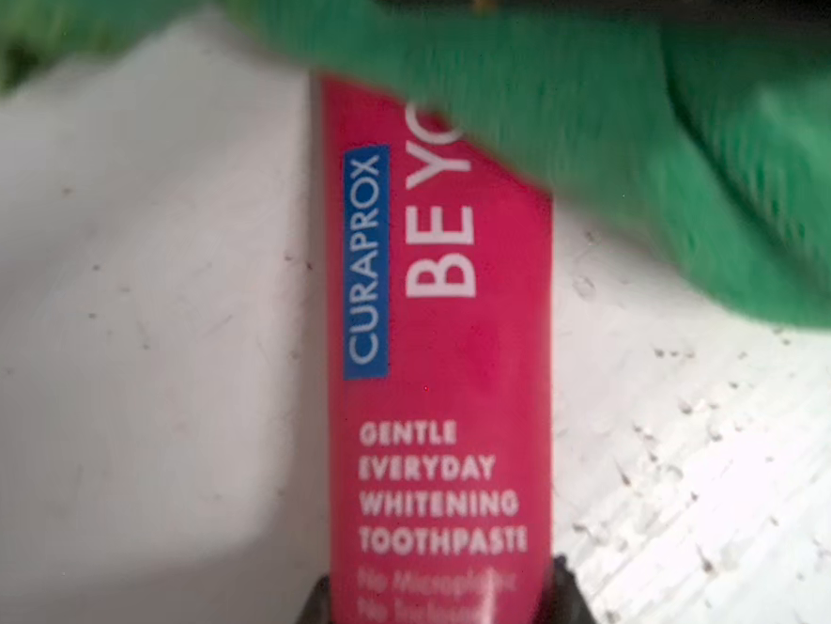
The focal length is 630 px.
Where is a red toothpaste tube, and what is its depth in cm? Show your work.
Pixel: (441, 373)
Endpoints: (329, 449), (551, 443)
Span in the image = sqrt((551 - 329)^2 + (449 - 443)^2) = 222 px
Real span: about 3.1 cm
Distance from the camera = focal length * real span / span in the image = 630 * 3.1 / 222 = 8.8 cm
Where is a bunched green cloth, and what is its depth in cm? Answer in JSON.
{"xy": [805, 195], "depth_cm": 8.0}
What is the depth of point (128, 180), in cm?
10.2
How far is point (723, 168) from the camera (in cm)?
8.2
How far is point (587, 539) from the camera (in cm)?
10.0
